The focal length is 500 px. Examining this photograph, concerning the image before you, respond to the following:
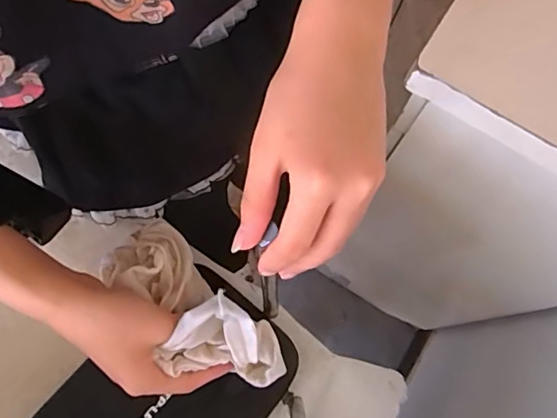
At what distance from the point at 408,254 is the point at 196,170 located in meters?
0.464

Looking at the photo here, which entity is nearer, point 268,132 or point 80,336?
point 268,132

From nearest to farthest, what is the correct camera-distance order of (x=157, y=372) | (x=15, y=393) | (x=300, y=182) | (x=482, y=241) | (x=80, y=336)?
(x=300, y=182)
(x=80, y=336)
(x=157, y=372)
(x=15, y=393)
(x=482, y=241)

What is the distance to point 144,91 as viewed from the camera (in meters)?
0.343

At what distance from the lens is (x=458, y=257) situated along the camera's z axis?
27.71 inches

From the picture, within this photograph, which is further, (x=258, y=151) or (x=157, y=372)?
(x=157, y=372)

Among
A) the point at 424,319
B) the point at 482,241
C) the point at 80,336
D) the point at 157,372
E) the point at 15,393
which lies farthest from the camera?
the point at 424,319

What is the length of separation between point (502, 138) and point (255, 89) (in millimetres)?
196

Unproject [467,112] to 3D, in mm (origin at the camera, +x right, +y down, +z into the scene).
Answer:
(149, -76, 395)

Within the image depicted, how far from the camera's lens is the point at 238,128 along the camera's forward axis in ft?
1.323

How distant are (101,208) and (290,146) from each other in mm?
259

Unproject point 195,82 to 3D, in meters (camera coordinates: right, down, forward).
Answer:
(-0.058, -0.088, 0.350)

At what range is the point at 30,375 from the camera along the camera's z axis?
44.6 cm

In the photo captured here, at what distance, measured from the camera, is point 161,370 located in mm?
343

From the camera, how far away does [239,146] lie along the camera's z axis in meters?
0.430

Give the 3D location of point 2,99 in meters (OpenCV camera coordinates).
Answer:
(-0.143, -0.057, 0.258)

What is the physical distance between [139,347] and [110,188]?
15.4 centimetres

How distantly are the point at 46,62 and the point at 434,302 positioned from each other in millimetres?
810

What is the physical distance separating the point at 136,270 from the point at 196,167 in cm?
12.3

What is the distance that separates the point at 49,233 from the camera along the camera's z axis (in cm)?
35.7

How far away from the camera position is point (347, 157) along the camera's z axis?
0.756ft

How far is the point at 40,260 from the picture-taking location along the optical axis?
12.42 inches

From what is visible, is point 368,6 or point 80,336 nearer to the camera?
point 368,6
